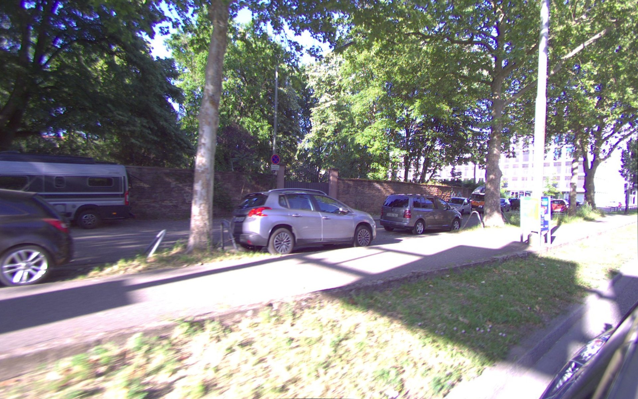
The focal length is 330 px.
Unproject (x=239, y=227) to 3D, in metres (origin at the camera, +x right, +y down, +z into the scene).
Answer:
(-1.72, 0.69, 7.51)

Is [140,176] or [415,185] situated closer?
[140,176]

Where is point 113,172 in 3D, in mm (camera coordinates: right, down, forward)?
(-8156, -920, 13335)

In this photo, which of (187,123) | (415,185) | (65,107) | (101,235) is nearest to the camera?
(101,235)

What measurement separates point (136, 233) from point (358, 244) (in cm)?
756

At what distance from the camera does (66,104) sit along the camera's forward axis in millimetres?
16512

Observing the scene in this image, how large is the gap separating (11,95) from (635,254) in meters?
23.4

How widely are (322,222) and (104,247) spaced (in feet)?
18.2

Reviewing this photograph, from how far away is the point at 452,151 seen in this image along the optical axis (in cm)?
3168

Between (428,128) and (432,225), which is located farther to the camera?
(428,128)

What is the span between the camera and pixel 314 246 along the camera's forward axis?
9.40 meters

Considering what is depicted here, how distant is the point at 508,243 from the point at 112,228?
1398cm

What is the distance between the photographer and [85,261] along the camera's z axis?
22.6ft

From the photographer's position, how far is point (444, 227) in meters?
16.0

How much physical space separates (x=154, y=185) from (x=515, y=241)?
15535 mm

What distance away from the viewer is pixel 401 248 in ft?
25.2

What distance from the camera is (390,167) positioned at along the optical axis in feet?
108

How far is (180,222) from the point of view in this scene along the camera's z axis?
15.8m

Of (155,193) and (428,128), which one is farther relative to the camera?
(428,128)

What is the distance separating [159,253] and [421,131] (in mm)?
30476

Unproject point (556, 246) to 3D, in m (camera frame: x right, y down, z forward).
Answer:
(5.89, 1.20, 8.05)

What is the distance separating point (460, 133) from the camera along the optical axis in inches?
1159

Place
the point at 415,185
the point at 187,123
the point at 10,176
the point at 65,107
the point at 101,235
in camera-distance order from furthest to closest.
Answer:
the point at 187,123 → the point at 415,185 → the point at 65,107 → the point at 10,176 → the point at 101,235
